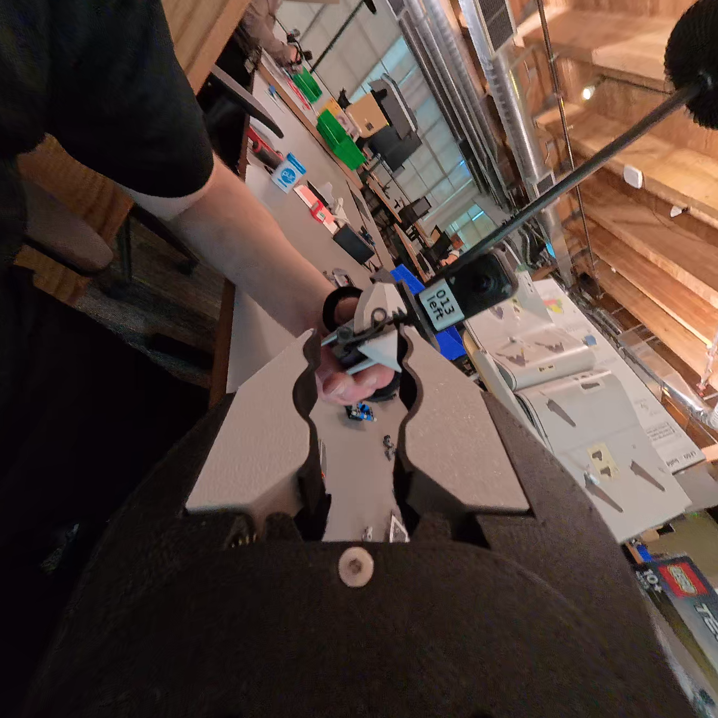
(1) Tell me how far into the scene the Lego box at (683, 591) sits, measured from the camera.
Solution: About 46.5 cm.
(2) What's the range from the camera to the open instruction booklet at (563, 408)?
Solution: About 50.5 cm.
(3) ok so the spot at pixel (63, 255) and the spot at pixel (422, 435), which one is further away from the camera in this shot
Solution: The spot at pixel (63, 255).
(4) Which one is more distant from the lens: the spot at pixel (82, 361) or the spot at pixel (474, 9)?
Solution: The spot at pixel (474, 9).
